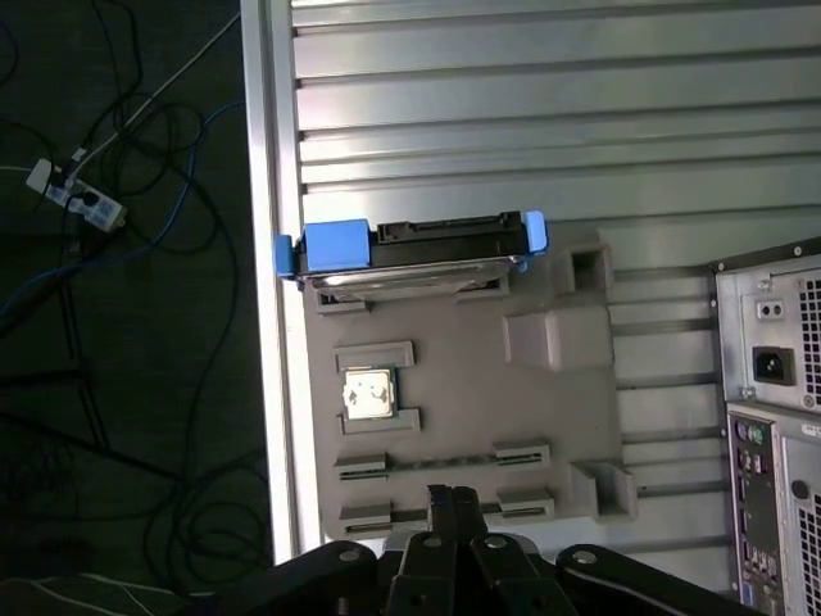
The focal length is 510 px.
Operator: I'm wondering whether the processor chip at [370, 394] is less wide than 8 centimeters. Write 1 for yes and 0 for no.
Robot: 1
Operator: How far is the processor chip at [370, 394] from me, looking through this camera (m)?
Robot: Roughly 0.349 meters from the viewpoint.
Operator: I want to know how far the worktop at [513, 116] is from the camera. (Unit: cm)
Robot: Around 37.4 centimeters.
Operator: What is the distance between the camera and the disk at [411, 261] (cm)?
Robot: The depth is 21.7 centimeters.
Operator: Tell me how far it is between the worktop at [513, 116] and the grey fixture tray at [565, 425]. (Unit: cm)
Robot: That's roughly 22.9 centimeters.
